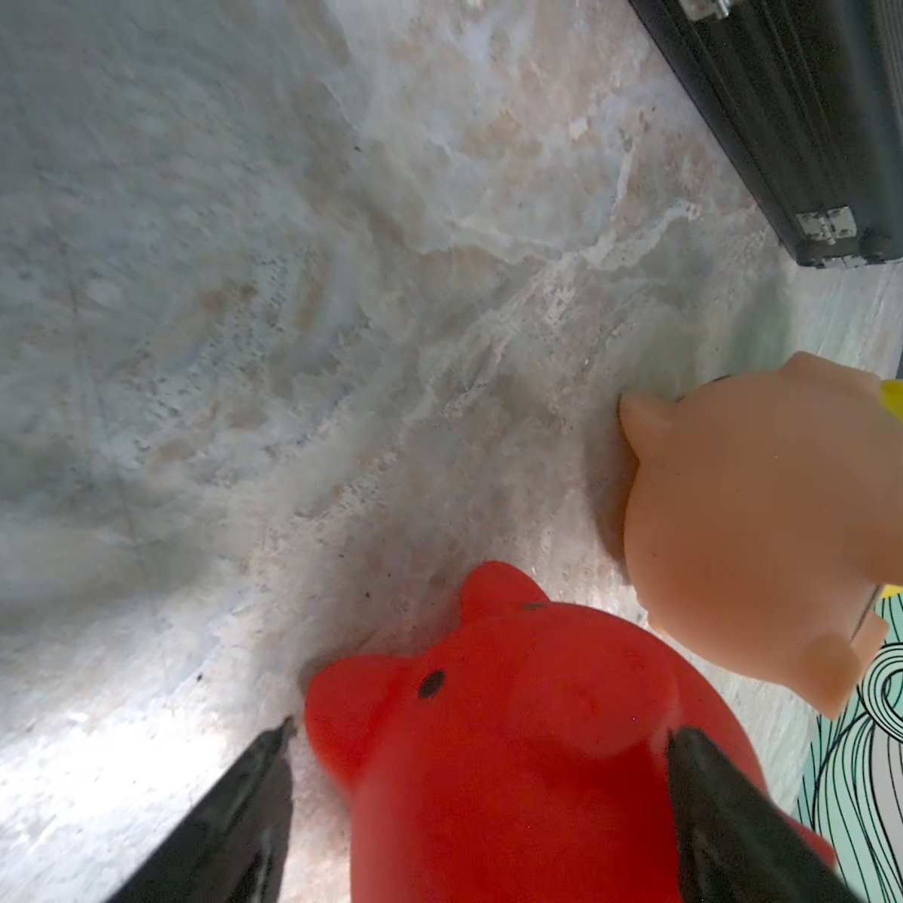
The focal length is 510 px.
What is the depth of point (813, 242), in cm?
29.9
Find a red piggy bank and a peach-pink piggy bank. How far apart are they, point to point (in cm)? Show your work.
Red piggy bank: pixel (490, 747), depth ≈ 9.6 cm
Peach-pink piggy bank: pixel (785, 509), depth ≈ 16.6 cm
Gap across the image ≈ 10.6 cm
Depth gap = 16.6 - 9.6 = 7.0 cm
Straight-line distance = √(gap across the image² + depth gap²) = √(10.6² + 7.0²) = 12.7 cm
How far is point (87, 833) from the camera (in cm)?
11.4
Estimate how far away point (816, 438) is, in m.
0.169
